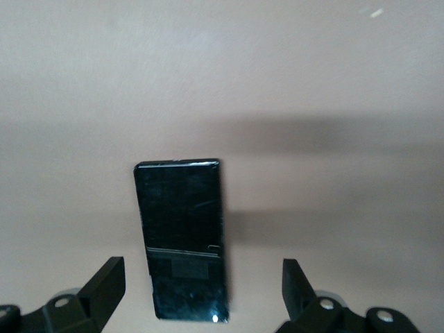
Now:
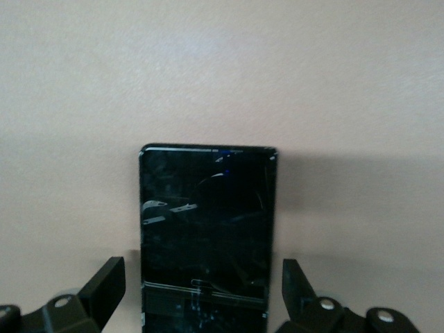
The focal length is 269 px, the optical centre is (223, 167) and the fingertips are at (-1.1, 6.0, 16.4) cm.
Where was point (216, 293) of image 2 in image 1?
[199, 253]
